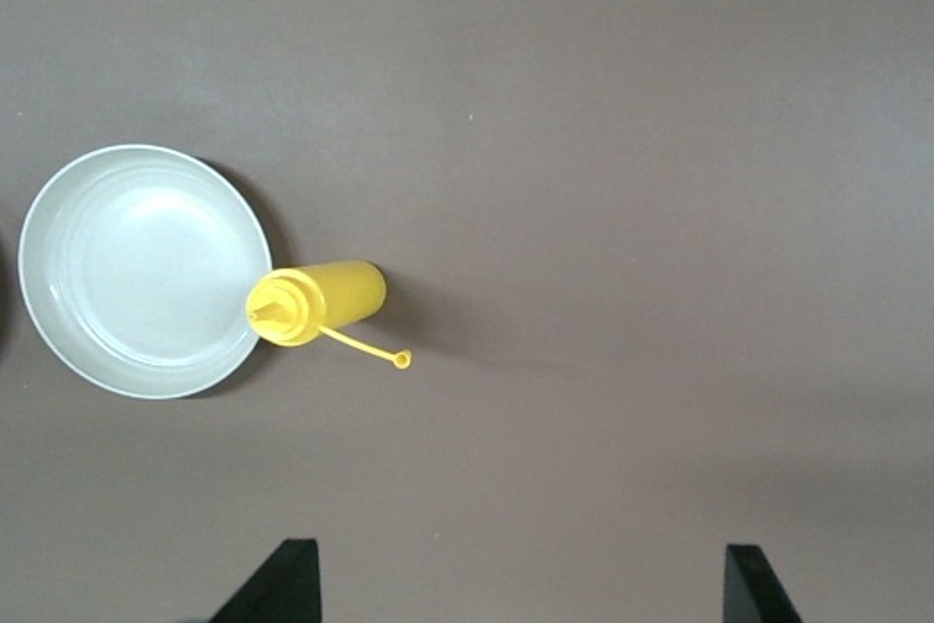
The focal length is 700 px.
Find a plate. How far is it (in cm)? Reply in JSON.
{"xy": [145, 255], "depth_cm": 55.0}
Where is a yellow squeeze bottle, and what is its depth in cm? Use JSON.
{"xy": [296, 305], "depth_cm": 41.0}
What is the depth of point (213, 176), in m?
0.522
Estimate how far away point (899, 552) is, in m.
0.577
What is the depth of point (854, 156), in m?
0.537
